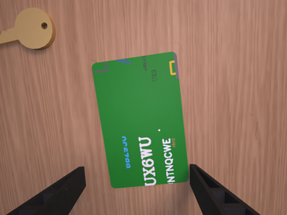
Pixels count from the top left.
**What distance is the key seen at column 31, row 30 from the camera at? A rough figure will do. Reply in plain English.**
Roughly 0.08 m from the viewpoint.

**Would you say the card seen at column 142, row 120 lies more than 0.2 m from where the camera is?**
No

**Point column 24, row 83 is how far from the camera? A rough figure will do. Reply in plain English.**
About 0.09 m.

**Work out how far point column 132, row 141 is from the camera's viewpoint. A rough figure will do. Reply in plain English.**
0.09 m, roughly.

**Depth to point column 37, row 120, please. A rough figure will do. Reply in plain English.**
It's roughly 0.09 m from the lens.

